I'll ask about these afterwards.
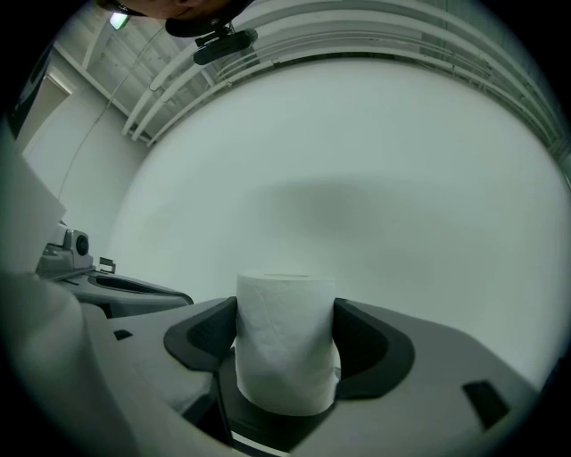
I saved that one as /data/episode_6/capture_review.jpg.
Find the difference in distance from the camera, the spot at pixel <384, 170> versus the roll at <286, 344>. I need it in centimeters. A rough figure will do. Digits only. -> 13
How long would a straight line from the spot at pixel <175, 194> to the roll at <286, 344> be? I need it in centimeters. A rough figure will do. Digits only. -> 60
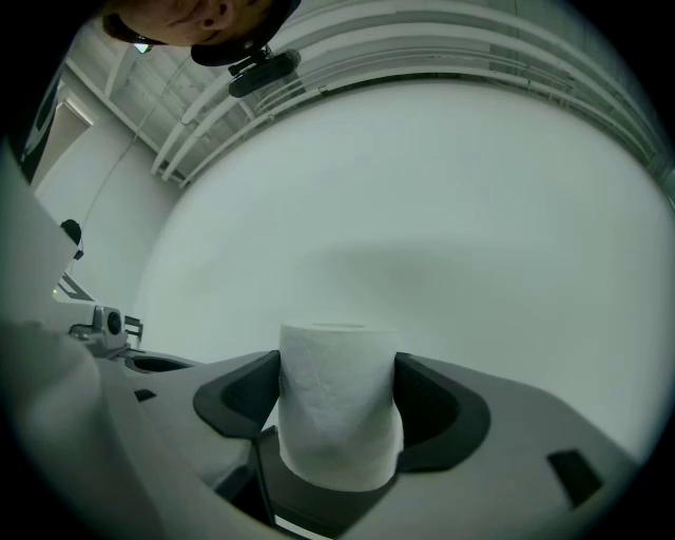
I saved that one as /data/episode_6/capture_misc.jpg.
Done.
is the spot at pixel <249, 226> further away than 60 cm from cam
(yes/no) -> No
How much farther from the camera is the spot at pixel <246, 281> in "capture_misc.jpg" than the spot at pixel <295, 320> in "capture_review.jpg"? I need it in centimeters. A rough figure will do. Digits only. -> 25
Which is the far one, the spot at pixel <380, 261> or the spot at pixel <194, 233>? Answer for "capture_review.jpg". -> spot at pixel <194, 233>
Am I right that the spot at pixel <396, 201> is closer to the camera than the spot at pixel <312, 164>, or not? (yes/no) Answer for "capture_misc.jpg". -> Yes
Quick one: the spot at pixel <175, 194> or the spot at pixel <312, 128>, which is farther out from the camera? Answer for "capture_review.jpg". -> spot at pixel <175, 194>
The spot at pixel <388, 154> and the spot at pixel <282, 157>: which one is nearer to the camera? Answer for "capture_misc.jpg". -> spot at pixel <388, 154>
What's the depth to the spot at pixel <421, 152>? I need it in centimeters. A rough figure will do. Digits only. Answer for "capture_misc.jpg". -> 31
